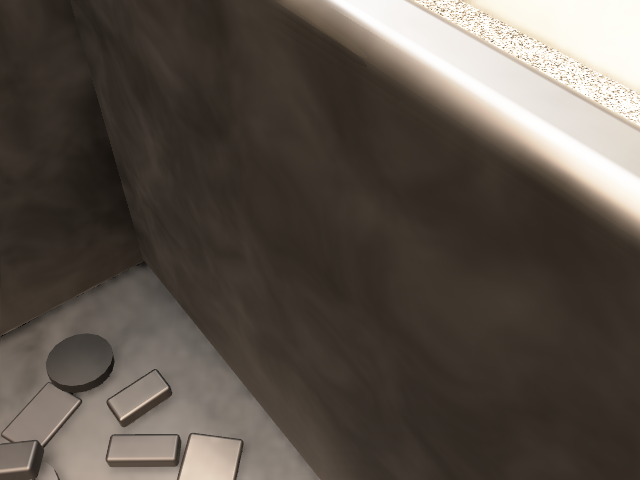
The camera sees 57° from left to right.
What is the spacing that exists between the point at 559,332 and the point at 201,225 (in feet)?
0.833

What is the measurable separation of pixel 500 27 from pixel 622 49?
0.526 m

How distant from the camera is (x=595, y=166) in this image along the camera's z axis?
0.139 m

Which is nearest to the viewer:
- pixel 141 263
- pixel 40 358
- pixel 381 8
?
pixel 381 8

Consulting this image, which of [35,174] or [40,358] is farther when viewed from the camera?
[40,358]

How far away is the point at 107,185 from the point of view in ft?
1.567

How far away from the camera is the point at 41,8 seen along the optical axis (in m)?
0.361

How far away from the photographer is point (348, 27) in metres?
0.180

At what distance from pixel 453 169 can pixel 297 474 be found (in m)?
0.342

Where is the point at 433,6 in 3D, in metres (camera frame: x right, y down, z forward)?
(0.513, -1.055, 2.655)

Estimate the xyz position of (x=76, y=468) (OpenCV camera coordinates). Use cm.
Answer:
(-18.1, 17.0, 43.8)

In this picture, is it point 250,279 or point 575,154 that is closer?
point 575,154

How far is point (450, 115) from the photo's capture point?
0.525 feet

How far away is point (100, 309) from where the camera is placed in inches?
20.93

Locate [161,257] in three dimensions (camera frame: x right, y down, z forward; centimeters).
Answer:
(-13.4, 1.5, 49.7)

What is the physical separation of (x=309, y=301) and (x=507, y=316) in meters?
0.130

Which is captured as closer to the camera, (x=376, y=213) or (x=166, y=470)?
(x=376, y=213)

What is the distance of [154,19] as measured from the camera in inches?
11.10

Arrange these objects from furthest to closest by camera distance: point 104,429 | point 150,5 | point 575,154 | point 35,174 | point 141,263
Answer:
point 141,263 > point 104,429 > point 35,174 > point 150,5 > point 575,154

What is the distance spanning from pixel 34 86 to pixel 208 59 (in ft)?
0.633

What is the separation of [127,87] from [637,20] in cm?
230.4

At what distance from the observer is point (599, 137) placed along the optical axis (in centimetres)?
14.4

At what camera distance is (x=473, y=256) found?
0.179 metres
